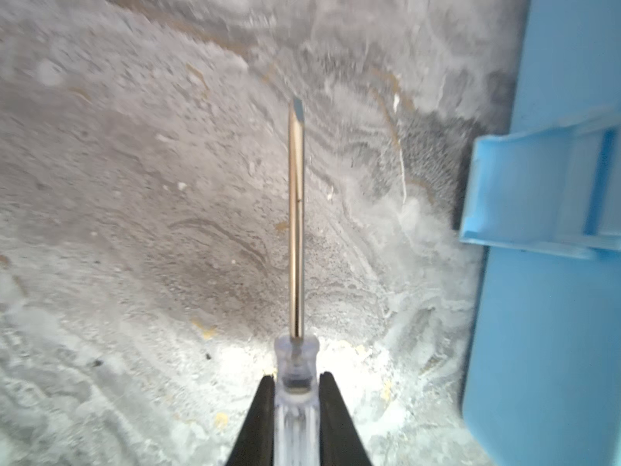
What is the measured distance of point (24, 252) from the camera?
11.4 centimetres

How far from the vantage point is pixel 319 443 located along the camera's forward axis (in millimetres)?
62

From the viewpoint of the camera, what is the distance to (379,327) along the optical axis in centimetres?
14.2

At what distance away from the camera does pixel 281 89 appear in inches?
4.96

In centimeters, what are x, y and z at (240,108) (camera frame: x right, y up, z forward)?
(-3.4, 5.5, 12.4)

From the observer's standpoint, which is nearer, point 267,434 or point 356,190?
point 267,434

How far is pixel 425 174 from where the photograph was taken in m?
0.139

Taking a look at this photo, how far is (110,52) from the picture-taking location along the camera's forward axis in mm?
114

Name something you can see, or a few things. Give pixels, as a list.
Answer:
- clear-handled screwdriver [296, 221]

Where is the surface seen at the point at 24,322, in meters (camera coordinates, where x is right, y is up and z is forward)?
(-0.137, -0.040, 0.115)

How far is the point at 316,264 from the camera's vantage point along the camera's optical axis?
0.134m

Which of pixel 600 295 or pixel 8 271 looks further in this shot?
pixel 8 271

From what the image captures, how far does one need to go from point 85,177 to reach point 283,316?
112 millimetres

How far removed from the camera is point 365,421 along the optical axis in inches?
5.70

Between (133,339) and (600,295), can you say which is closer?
(600,295)

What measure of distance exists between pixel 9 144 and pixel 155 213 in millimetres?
67

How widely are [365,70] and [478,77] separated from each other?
0.059 metres

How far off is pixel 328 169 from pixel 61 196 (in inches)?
4.96
